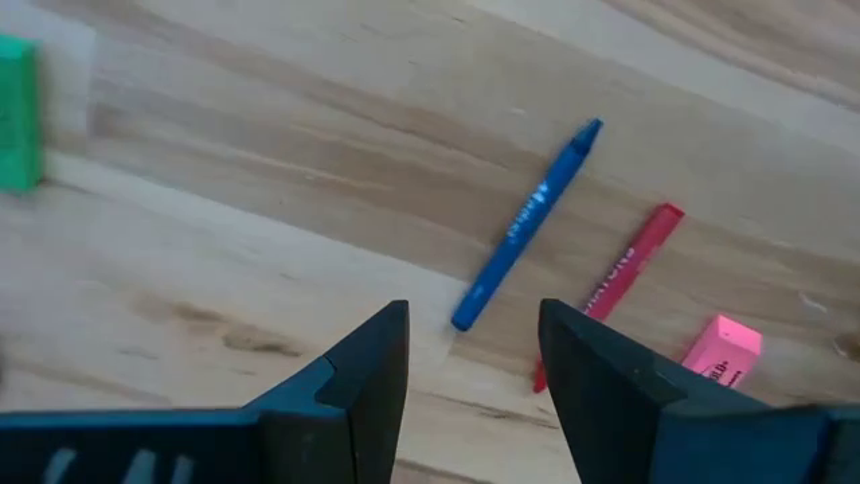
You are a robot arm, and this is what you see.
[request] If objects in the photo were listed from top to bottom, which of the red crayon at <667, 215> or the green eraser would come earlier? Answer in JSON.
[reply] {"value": "the green eraser"}
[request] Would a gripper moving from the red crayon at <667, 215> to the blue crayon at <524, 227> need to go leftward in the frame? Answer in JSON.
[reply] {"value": "yes"}
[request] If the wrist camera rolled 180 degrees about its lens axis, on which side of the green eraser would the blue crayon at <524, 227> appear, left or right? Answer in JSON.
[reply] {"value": "left"}
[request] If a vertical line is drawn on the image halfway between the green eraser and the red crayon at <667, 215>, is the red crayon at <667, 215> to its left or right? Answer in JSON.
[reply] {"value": "right"}
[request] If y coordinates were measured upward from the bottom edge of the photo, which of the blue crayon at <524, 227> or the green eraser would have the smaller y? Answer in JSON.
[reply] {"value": "the blue crayon"}
